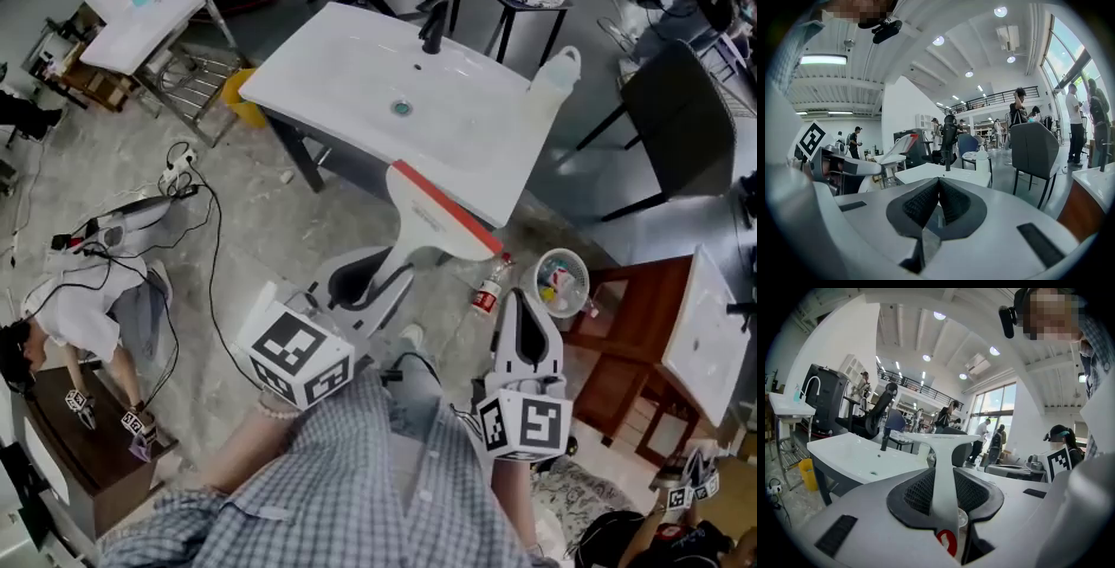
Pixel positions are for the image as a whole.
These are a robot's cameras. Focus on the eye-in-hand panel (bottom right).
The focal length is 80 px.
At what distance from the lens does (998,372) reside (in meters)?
3.419

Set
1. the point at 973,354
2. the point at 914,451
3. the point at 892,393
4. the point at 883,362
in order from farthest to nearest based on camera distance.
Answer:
1. the point at 883,362
2. the point at 973,354
3. the point at 914,451
4. the point at 892,393

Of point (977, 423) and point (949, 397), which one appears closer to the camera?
point (977, 423)

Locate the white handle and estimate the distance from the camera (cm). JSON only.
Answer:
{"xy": [945, 485], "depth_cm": 8.5}

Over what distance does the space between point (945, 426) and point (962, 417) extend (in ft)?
13.648

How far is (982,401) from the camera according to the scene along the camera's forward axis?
497.4 cm

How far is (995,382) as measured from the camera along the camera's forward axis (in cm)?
389.1

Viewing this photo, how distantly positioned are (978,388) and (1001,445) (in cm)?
445.2

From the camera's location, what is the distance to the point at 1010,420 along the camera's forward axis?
3.001 m

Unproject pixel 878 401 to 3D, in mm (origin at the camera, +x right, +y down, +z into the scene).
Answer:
(-756, -300, 816)

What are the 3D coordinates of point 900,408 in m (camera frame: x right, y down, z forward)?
(-2.923, -1.347, 5.338)

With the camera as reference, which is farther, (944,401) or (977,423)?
(944,401)

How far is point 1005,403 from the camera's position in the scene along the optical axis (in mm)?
3483

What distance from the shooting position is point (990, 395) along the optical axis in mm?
4482

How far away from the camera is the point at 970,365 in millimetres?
3953

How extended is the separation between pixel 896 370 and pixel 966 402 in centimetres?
572.1

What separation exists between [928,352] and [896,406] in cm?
455.0

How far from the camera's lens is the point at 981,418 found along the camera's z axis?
4626 millimetres
